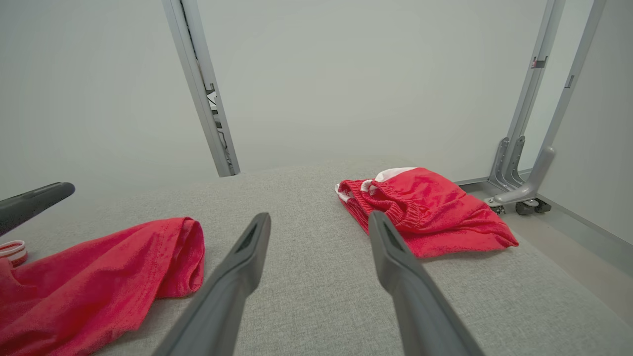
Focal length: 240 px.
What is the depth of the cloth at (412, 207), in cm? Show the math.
Actual size: about 17.4 cm
Edges: (354, 180), (499, 249)
Size in the image = sqrt((499 - 354)^2 + (249 - 180)^2) = 161 px
Depth = focal length * actual size / size in the image = 240 * 17.4 / 161 = 25.9 cm
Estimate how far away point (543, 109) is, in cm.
78.9
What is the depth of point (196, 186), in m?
0.438
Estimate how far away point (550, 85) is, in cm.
75.0
